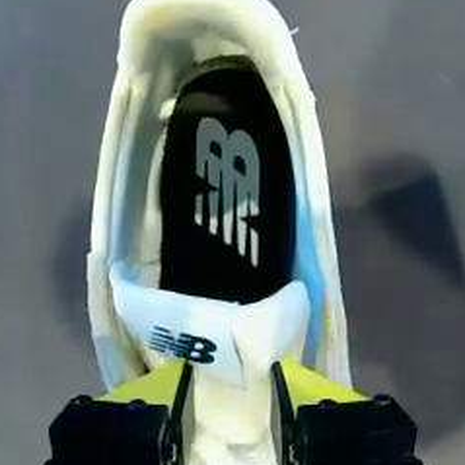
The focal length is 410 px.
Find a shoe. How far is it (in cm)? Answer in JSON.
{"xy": [213, 273], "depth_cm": 16.6}
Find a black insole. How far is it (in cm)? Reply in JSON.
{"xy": [226, 176], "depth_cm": 16.2}
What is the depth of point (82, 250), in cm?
21.1
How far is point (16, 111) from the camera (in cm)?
21.1
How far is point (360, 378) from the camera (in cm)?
21.0
